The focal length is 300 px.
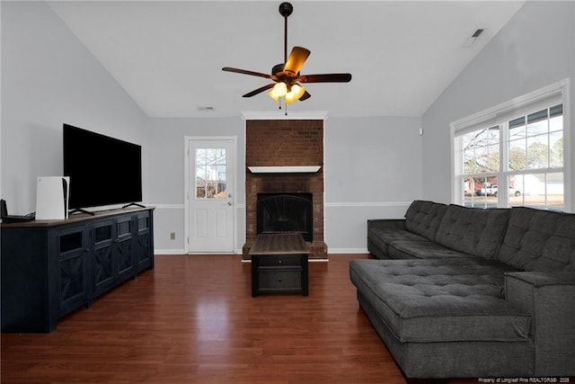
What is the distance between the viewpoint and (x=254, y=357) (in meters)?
2.04

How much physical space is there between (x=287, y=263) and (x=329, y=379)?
58.3 inches

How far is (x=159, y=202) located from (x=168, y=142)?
1068 mm

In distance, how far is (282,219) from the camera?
201 inches

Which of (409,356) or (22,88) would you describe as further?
(22,88)

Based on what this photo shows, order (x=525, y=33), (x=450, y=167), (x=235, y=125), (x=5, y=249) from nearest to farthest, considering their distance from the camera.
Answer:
(x=5, y=249), (x=525, y=33), (x=450, y=167), (x=235, y=125)

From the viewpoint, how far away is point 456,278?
7.42ft

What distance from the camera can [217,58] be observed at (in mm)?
3869

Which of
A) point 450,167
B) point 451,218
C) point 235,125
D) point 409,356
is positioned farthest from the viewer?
point 235,125

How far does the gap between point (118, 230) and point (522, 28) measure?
4748mm

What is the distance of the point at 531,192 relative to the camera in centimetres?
307

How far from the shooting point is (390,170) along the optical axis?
5305 millimetres

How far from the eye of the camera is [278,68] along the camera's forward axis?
8.33ft

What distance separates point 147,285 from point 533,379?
363 centimetres

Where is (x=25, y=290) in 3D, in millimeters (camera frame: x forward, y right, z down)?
(2408, -2100, 785)

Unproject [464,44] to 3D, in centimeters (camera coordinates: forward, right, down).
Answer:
(356, 209, -175)

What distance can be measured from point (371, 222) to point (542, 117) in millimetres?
2610

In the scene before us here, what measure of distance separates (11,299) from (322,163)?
4.21 m

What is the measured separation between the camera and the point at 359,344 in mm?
2197

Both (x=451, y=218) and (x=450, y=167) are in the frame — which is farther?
(x=450, y=167)

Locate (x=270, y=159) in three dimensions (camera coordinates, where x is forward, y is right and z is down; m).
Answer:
(5.18, -0.29, -0.56)

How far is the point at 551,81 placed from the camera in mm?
2668

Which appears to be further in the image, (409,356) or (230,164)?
(230,164)
